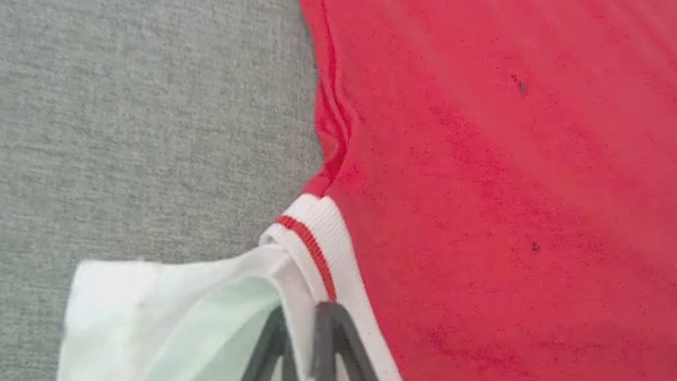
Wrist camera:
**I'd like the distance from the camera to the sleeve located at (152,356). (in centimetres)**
It's about 11cm away.

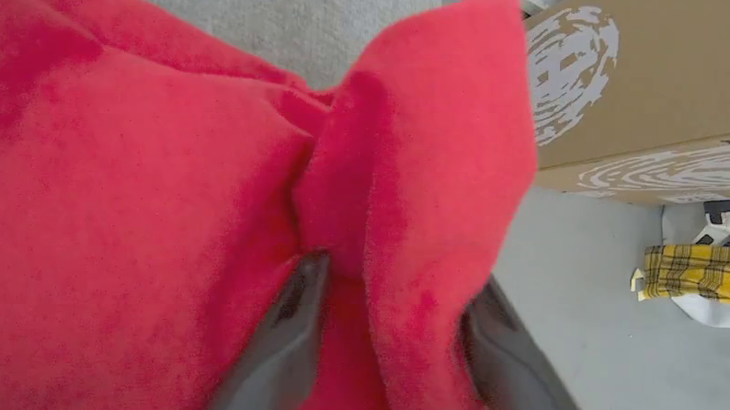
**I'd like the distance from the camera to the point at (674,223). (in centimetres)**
It's about 82cm away.

